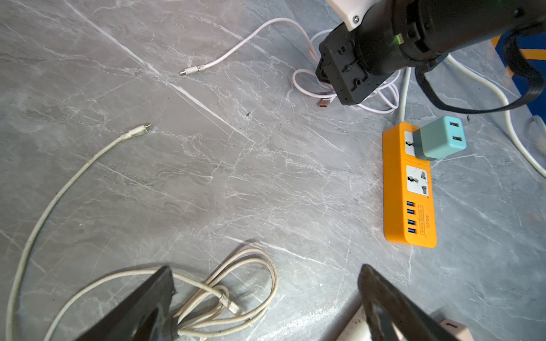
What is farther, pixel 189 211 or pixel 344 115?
pixel 344 115

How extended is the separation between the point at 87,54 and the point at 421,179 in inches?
17.87

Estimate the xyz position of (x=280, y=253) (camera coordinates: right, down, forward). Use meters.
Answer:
(0.016, 0.094, 0.224)

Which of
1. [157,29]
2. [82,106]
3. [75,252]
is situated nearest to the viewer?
[75,252]

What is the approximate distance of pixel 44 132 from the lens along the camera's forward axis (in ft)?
0.664

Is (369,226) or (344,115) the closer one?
(369,226)

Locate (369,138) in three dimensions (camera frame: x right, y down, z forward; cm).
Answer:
(15.9, -4.2, 29.6)

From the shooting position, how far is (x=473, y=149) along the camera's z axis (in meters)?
0.339

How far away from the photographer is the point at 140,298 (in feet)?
0.240

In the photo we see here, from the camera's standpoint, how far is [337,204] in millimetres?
255

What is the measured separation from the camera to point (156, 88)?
0.242 meters

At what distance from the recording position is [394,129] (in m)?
0.282

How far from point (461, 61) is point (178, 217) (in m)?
0.596

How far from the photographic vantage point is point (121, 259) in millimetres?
189

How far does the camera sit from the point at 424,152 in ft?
0.829

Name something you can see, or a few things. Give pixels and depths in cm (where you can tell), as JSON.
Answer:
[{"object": "teal adapter", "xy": [440, 138], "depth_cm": 23.5}, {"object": "coiled beige cable", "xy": [236, 283]}]

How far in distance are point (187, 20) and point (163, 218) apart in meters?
0.263

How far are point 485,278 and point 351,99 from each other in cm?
32.6
